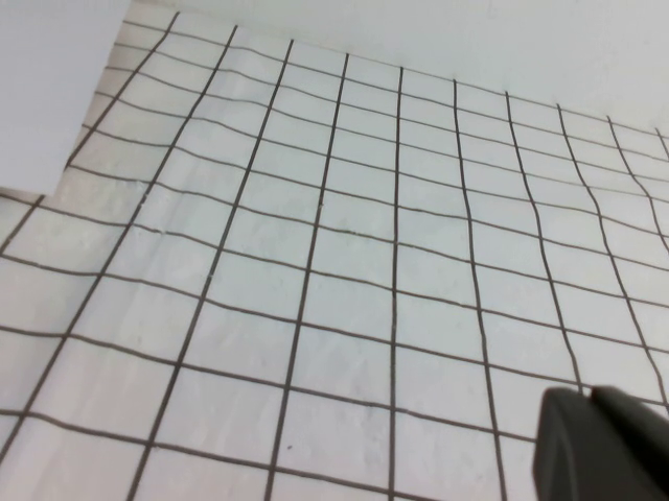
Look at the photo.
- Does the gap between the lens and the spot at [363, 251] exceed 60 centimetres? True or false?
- False.
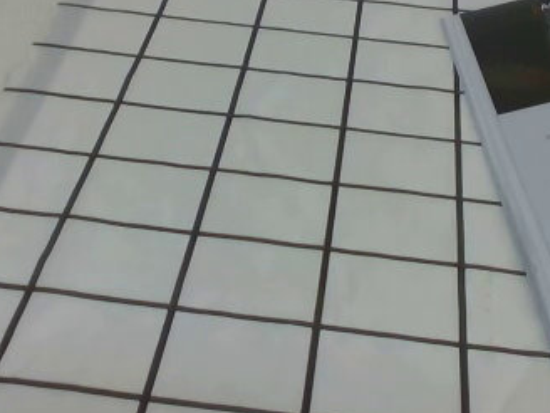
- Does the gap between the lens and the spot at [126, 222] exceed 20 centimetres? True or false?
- True.
